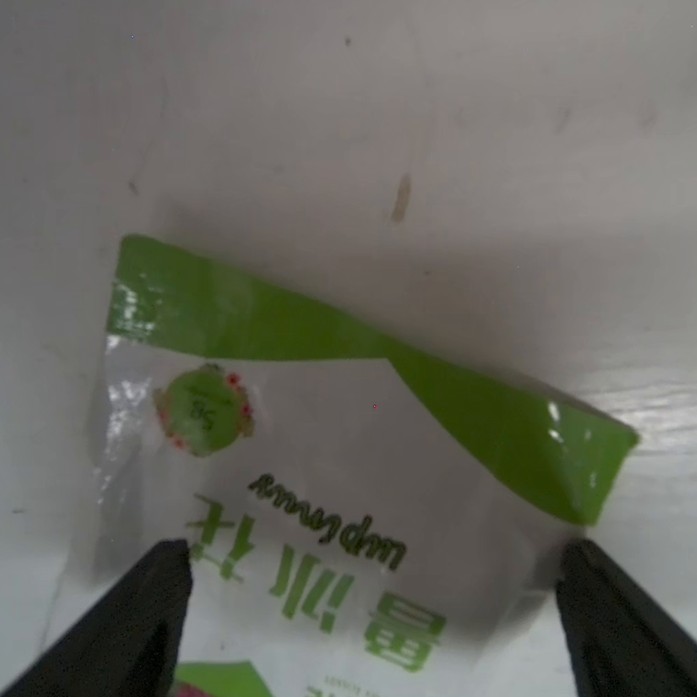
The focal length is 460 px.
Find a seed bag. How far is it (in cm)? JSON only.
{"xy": [376, 491], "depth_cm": 9.2}
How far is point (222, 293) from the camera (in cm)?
8.7
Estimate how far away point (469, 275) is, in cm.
8.5
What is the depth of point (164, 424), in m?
0.096
